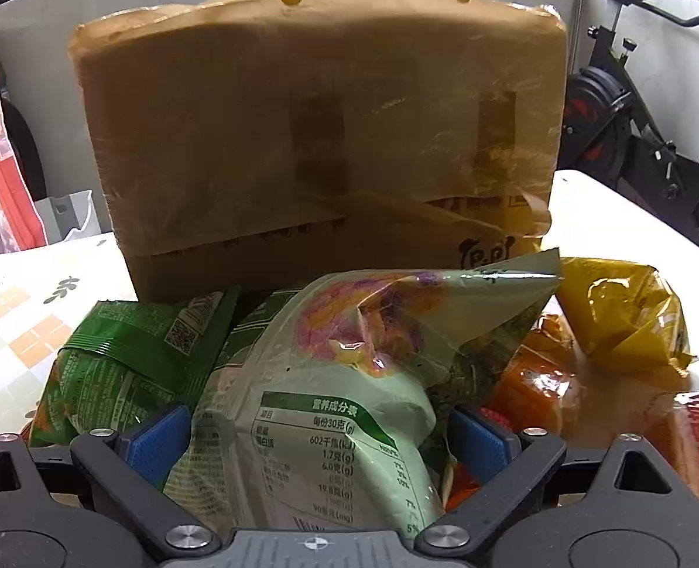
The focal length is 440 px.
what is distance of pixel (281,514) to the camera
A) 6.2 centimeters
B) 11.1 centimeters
B
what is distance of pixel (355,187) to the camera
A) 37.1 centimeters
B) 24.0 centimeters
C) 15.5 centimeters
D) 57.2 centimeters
B
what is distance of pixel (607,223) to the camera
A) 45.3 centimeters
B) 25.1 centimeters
A
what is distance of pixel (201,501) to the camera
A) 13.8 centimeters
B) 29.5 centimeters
A
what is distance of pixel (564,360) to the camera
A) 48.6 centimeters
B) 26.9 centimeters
B
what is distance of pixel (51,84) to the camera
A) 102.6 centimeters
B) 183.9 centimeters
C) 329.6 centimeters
A
